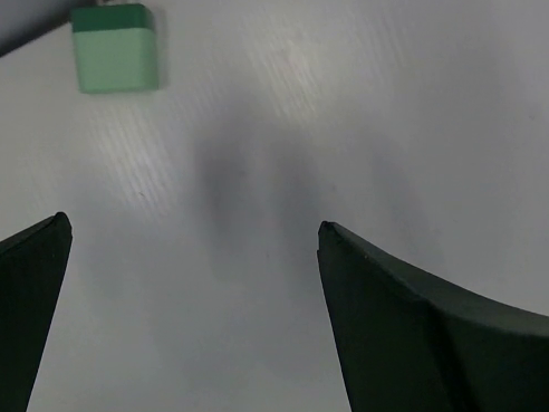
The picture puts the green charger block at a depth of 224 millimeters.
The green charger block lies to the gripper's left.
